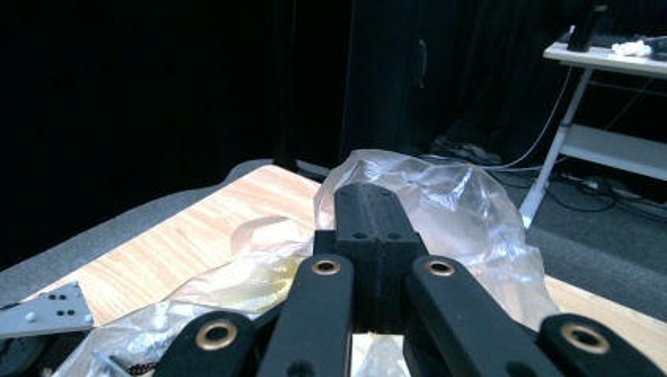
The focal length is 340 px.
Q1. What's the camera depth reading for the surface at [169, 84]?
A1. 1.30 m

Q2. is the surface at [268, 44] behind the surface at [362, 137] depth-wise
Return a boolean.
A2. false

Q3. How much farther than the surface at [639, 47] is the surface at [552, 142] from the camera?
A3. 0.49 m

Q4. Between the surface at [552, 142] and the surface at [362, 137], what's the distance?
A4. 0.88 m

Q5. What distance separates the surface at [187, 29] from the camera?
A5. 1.27 m

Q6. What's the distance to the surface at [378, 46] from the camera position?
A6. 1.38 m

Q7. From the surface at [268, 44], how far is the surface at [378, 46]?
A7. 0.45 m

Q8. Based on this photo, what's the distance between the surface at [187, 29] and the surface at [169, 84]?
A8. 0.22 m

